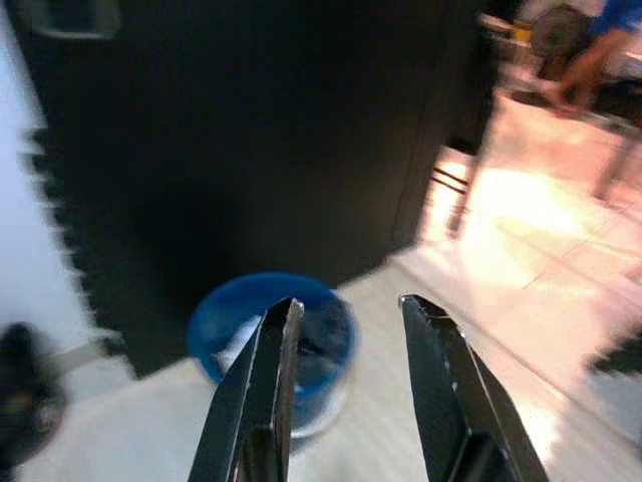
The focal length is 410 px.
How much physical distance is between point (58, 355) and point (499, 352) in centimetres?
109.1

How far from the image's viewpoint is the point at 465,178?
4.297 feet

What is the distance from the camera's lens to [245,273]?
3.164 ft

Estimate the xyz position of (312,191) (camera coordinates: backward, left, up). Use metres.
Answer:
(-0.940, 0.022, 0.109)

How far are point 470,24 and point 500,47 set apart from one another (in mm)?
125

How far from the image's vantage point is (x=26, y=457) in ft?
2.70

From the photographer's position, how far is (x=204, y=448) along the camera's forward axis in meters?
0.07

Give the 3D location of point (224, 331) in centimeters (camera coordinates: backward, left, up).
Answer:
(-87.3, 20.9, -20.0)

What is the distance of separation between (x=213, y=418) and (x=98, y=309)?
2.798ft

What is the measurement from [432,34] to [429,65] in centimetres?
6.9

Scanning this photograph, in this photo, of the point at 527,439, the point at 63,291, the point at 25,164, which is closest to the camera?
the point at 527,439

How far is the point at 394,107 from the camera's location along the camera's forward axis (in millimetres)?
957

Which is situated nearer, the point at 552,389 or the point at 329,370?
the point at 329,370

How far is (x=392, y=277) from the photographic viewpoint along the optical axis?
1.30m

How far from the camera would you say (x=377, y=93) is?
0.90 m

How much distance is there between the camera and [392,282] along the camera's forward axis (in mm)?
1283

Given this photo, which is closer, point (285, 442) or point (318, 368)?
point (285, 442)

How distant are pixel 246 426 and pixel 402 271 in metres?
1.29

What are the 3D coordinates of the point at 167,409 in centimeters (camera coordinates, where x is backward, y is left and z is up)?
(-91.6, 34.9, -38.6)

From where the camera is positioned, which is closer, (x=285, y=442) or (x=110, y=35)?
(x=285, y=442)

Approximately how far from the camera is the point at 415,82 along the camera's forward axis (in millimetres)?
954

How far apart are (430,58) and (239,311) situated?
724 mm

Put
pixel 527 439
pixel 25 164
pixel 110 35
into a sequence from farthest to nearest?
pixel 25 164, pixel 110 35, pixel 527 439
